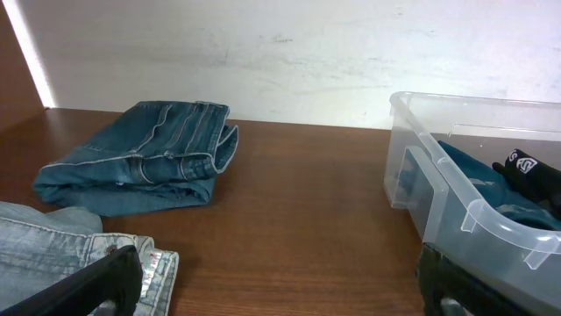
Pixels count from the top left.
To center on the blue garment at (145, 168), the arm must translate left.
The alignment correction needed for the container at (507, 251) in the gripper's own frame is 14.2 centimeters to the right and 5.8 centimeters down.
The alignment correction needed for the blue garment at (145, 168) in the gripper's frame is 16.7 centimeters to the left and 9.1 centimeters down.
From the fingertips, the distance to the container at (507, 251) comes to 16.5 centimeters.
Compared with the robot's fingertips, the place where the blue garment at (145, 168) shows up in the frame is higher.
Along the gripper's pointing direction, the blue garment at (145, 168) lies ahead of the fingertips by 23.5 centimeters.
